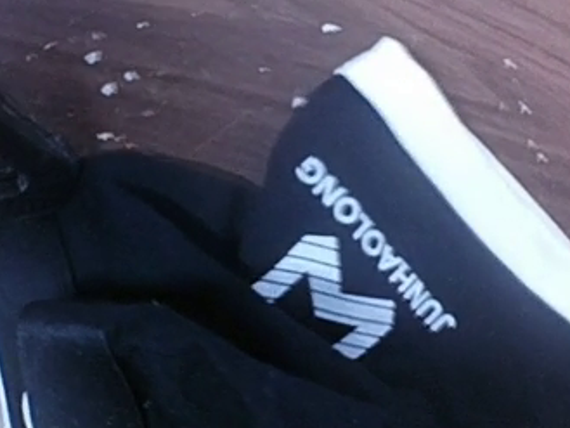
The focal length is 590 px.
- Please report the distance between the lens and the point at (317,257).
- 151 millimetres
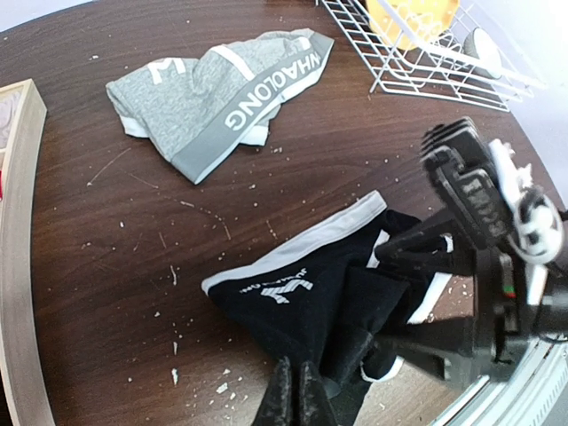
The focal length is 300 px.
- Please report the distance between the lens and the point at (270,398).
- 70 millimetres
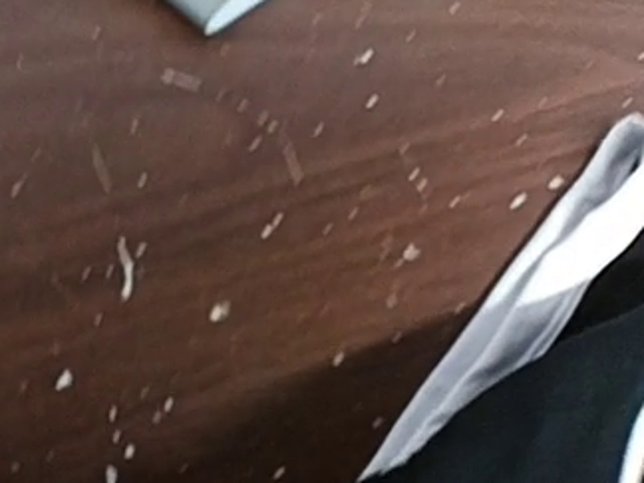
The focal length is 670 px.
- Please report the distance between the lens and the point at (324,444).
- 170 millimetres
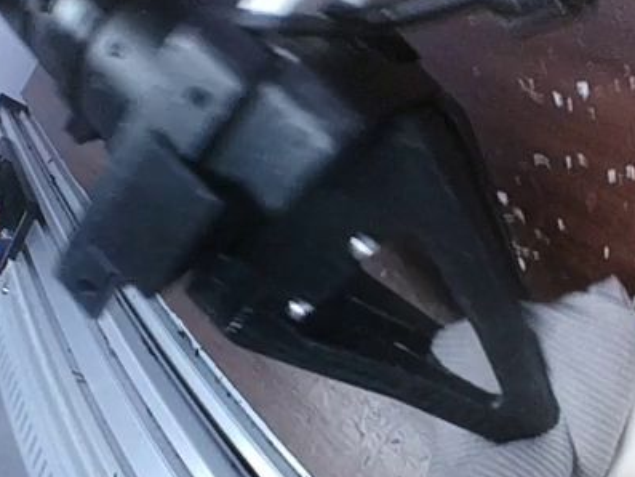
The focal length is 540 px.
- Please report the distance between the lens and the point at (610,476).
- 103 millimetres
